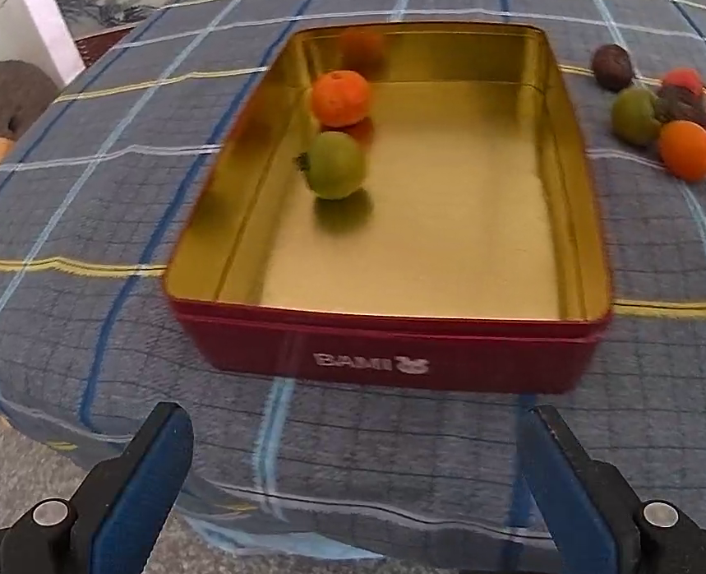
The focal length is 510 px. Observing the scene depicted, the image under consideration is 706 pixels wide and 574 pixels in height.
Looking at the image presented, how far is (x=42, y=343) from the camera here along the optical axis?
24.5cm

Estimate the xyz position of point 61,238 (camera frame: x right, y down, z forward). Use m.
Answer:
(-0.194, -0.031, 0.295)

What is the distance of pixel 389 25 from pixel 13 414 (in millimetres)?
361

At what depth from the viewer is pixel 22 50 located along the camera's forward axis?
52.53 inches

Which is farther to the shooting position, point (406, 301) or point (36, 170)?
point (36, 170)

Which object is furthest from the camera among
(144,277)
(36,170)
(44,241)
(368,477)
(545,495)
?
(36,170)

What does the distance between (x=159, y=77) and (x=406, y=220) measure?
1.008 feet

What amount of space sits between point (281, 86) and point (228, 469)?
9.13 inches

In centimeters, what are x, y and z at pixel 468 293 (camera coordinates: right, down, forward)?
(5.3, 0.3, 22.8)

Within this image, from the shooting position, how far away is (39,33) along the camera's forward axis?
139.1 cm

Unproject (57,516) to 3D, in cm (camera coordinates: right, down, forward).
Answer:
(-4.9, 3.9, 6.7)

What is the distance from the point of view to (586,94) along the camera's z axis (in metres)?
0.315

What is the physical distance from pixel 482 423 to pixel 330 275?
4.02 inches

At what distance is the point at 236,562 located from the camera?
720mm

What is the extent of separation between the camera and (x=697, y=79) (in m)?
0.276

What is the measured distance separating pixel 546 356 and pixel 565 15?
1.266ft

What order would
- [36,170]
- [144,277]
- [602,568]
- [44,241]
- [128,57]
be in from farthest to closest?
[128,57] > [36,170] > [44,241] > [144,277] > [602,568]

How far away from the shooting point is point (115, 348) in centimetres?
23.5

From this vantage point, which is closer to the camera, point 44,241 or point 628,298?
point 628,298

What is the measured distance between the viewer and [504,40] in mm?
299

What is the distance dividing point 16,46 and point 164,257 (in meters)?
1.677

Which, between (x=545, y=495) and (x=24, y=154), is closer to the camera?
(x=545, y=495)

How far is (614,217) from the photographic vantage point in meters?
0.243
